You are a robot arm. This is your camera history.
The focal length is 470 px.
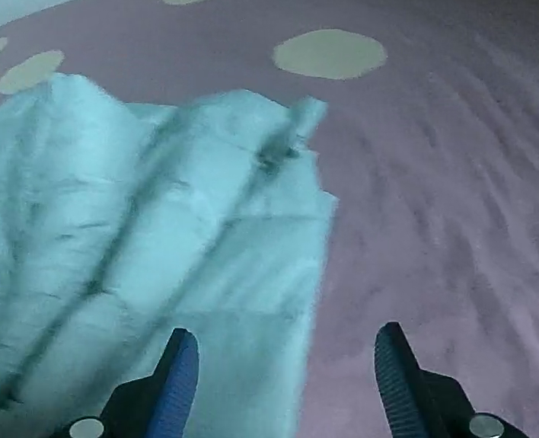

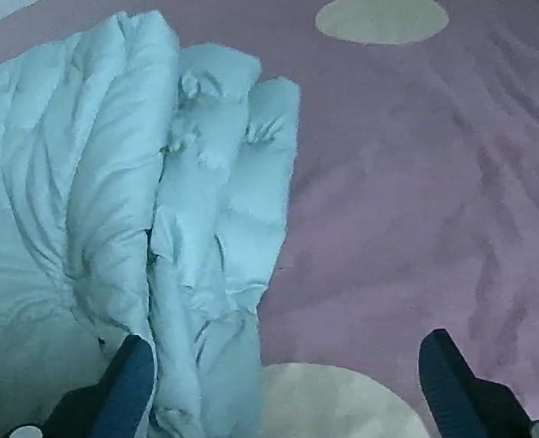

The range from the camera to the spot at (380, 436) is 141 millimetres.
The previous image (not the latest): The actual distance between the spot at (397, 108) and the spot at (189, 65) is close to 211 millimetres.
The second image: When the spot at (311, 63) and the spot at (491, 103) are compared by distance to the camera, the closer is the spot at (491, 103).
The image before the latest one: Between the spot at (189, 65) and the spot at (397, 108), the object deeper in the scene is the spot at (189, 65).
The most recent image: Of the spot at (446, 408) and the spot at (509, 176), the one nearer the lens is the spot at (446, 408).
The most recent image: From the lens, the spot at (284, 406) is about 156 millimetres away.
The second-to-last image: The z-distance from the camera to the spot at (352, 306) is 237 millimetres.
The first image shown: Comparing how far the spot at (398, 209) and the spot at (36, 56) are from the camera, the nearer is the spot at (398, 209).
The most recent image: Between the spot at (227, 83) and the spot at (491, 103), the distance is 140 millimetres.
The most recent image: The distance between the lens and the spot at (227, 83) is 225 millimetres.
